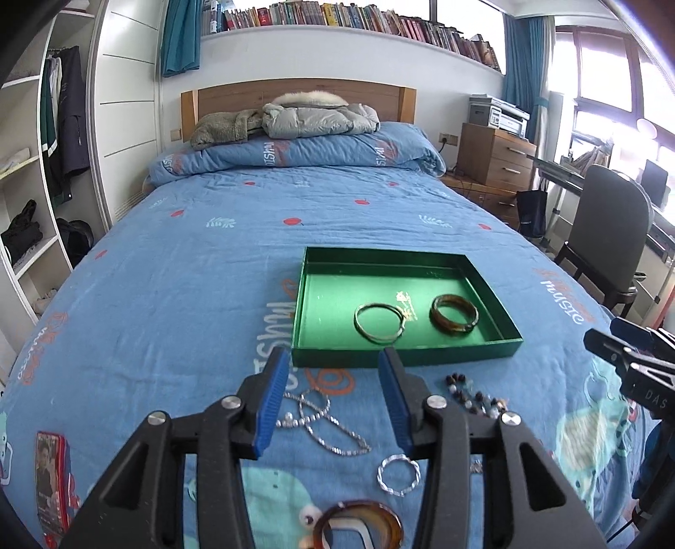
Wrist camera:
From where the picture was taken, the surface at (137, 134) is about 1022 millimetres away.
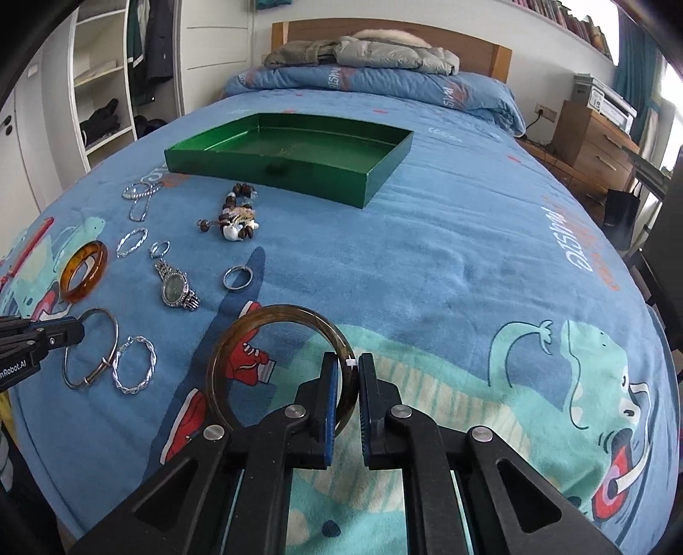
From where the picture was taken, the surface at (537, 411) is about 111 millimetres away.
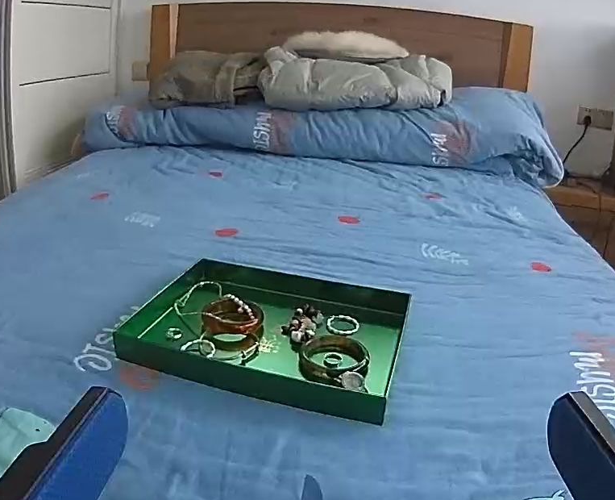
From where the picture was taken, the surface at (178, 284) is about 633 millimetres away.
